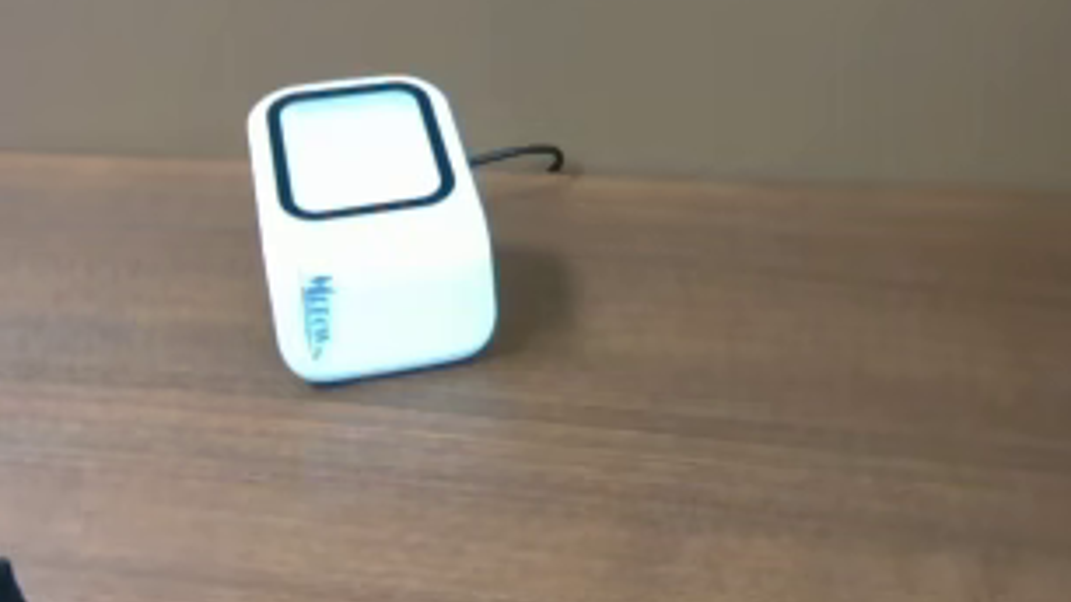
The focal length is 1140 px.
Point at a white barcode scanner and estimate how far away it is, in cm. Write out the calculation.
Position in the image: (369, 204)
Edges: (265, 241), (480, 210)
Apparent size = sqrt((480 - 265)**2 + (241 - 210)**2) = 217 px
Actual size ~ 8.6 cm
Distance from the camera = focal length * actual size / apparent size = 1140 * 8.6 / 217 = 45.2 cm
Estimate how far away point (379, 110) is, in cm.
50.3
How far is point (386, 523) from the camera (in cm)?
38.4
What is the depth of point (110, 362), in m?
0.48
